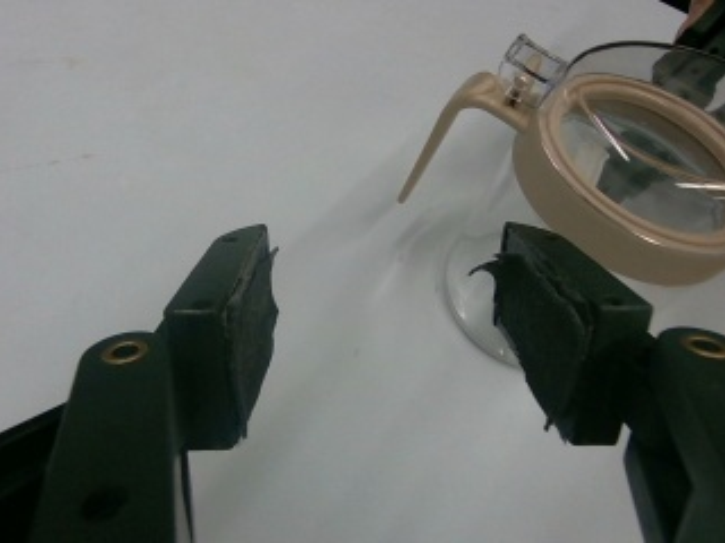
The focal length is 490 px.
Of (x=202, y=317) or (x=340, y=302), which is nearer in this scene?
(x=202, y=317)

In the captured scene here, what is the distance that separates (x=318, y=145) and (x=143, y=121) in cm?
8.9

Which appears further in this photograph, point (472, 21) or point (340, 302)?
point (472, 21)

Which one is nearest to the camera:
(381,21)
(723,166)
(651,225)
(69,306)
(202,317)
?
(202,317)

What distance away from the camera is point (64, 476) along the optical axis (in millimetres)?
51

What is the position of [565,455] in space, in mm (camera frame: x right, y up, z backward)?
(80, -73, -196)

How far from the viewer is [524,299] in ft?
0.32

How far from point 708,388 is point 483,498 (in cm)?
13.4

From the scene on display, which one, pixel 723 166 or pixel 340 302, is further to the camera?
pixel 340 302

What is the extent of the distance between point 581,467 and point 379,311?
0.331ft

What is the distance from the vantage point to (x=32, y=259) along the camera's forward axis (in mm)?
191

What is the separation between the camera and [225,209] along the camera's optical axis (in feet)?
0.74

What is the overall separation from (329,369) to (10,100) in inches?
8.08

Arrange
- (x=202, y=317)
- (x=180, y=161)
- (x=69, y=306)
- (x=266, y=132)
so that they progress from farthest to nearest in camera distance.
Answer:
1. (x=266, y=132)
2. (x=180, y=161)
3. (x=69, y=306)
4. (x=202, y=317)

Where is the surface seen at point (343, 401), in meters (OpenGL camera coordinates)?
(-0.008, -0.050, -0.188)

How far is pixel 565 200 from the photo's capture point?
0.14 metres

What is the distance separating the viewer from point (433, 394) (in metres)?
0.20

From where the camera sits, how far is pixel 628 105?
17.1 cm

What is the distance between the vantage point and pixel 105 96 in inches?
9.75

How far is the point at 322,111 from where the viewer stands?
0.905 feet

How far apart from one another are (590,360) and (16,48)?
12.23 inches

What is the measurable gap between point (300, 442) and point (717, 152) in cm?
17.3

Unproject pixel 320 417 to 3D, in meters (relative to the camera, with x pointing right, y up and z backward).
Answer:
(-0.016, -0.055, -0.183)
